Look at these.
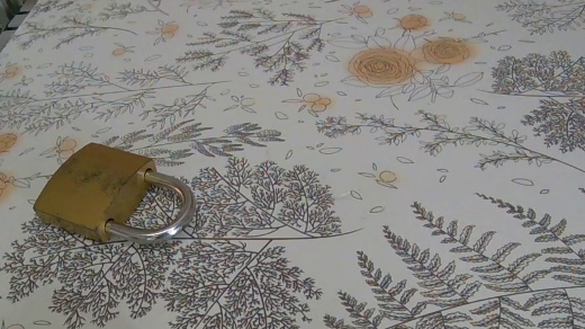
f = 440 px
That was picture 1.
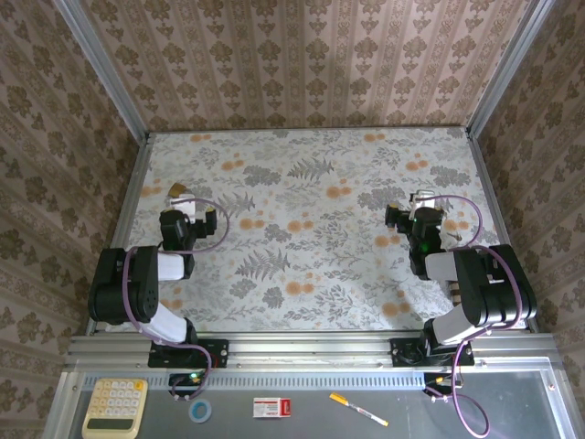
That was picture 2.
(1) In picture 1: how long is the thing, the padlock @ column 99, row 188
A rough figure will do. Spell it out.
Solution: seven centimetres
